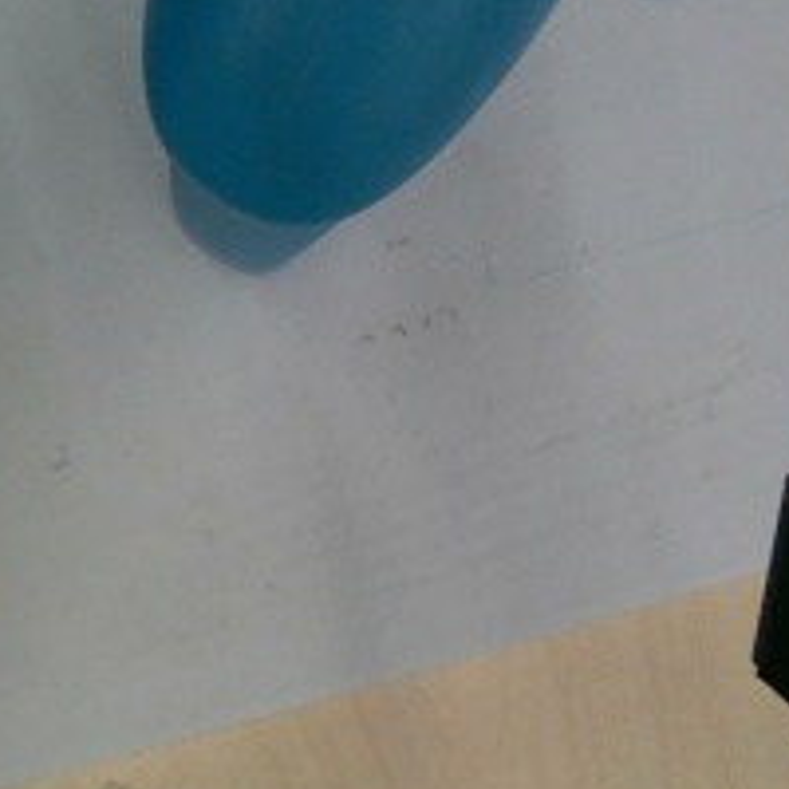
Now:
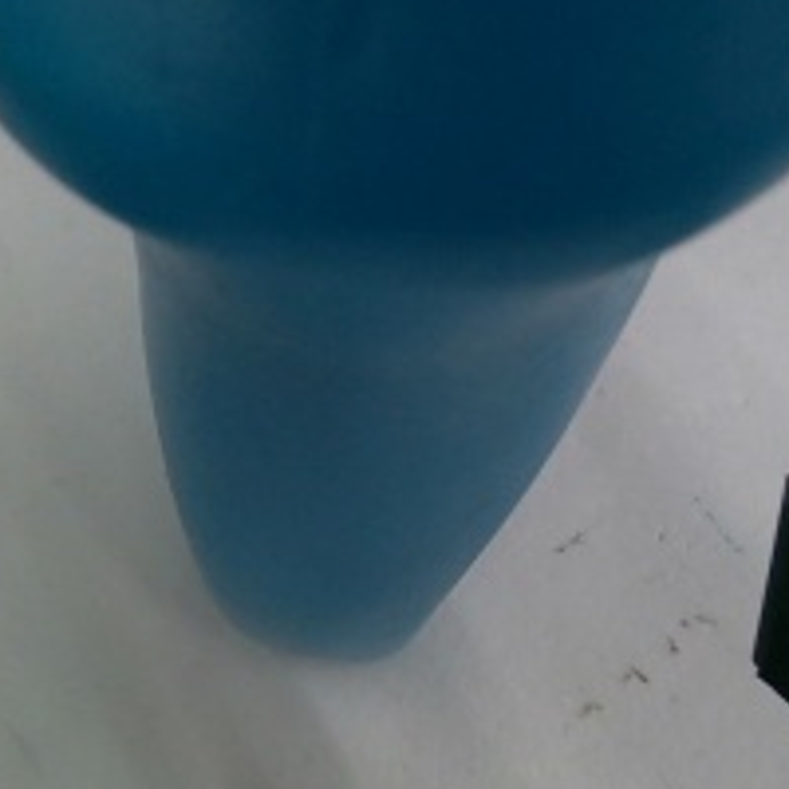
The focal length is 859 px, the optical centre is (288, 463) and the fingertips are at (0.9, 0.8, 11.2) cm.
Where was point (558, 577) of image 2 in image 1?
[383, 260]
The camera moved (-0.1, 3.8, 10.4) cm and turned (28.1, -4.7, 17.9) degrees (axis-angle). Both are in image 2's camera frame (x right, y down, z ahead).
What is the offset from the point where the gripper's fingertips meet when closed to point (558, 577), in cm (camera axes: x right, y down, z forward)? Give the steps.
In image 1: (383, 260)
Lens distortion: small
Corrected for the turn = (383, 260) rotated by (-28.1, 4.7, -17.9) degrees = (454, 652)
Parallax in x = 454 - 558 = -104 px
Pixels from centre = 454 - 288 = 166 px
Depth = (focal length * move right - pixels from centre * move ahead) / parallax = (859 * (-0.1) - 166 * 10.4) / (-104) = (-85.9 - 1726.4) / (-104) = -1812.3 / (-104) = 17.4 cm
Right of the camera = (x - centre x) * depth / focal length = (558 - 288) * 17.4 / 859 = 5.5 cm
Down from the camera = (y - centre y) * depth / focal length = (577 - 463) * 17.4 / 859 = 2.3 cm
Offset = (right, down, depth) - fingertips = (5.5, 2.3, 17.4) - (0.9, 0.8, 11.2) = (4.6, 1.5, 6.2) cm
Between the fingers? no
